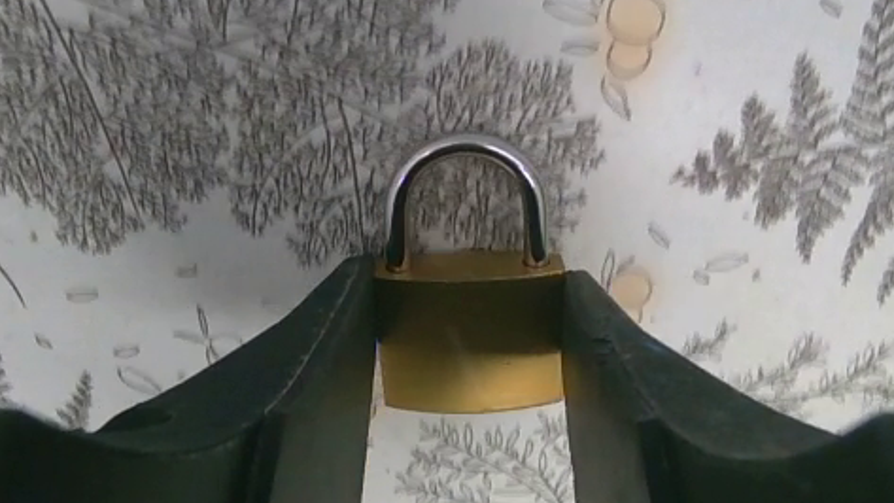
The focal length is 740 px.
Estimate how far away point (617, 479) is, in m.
0.081
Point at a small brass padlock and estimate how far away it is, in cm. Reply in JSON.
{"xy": [467, 318], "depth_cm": 14.0}
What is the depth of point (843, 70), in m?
0.142
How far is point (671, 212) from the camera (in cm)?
15.2
